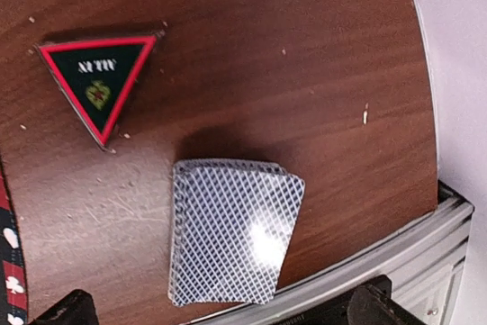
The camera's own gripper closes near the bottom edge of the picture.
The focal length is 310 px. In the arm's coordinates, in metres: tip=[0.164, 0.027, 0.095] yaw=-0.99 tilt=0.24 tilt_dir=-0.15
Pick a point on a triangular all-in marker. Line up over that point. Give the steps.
Triangular all-in marker: pixel (94, 72)
Going straight down, the gripper lands at: (202, 228)
Error right in the picture ~ -0.049 m
Error up in the picture ~ 0.080 m
Picture right, in the arm's axes = (cos(yaw), sin(yaw)) = (cos(-0.99), sin(-0.99)) = (0.549, -0.836)
Picture up, in the arm's axes = (-sin(yaw), cos(yaw)) = (0.836, 0.549)
Move = error right * picture right + error up * picture up = -0.049 * (0.549, -0.836) + 0.080 * (0.836, 0.549) = (0.040, 0.085) m
New position = tip + move = (0.164, 0.027) + (0.040, 0.085) = (0.204, 0.112) m
Length of the move = sqrt(0.040**2 + 0.085**2) = 0.094 m
Lined up before moving (within 0.02 m)? 0.094 >= 0.02, so no
